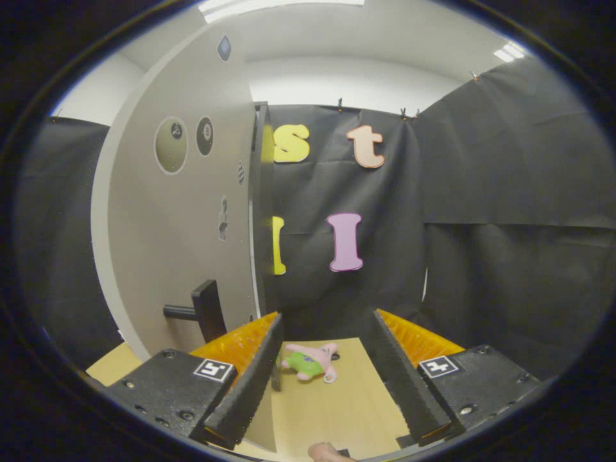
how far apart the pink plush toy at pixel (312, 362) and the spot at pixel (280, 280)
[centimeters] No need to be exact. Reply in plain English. The distance of the pink plush toy at pixel (312, 362) from the spot at pixel (280, 280) is about 47 centimeters.
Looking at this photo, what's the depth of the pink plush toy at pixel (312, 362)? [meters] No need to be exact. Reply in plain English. The pink plush toy at pixel (312, 362) appears at a camera distance of 0.59 meters.
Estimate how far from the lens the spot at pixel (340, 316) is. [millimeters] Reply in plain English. In camera coordinates, the spot at pixel (340, 316) has a depth of 962 millimeters.
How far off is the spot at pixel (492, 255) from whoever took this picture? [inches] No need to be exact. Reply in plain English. Along the camera's viewing axis, the spot at pixel (492, 255) is 20 inches out.
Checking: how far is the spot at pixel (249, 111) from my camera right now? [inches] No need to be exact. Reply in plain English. The spot at pixel (249, 111) lies at roughly 14 inches from the camera.
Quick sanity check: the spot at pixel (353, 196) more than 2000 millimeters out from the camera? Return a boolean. False
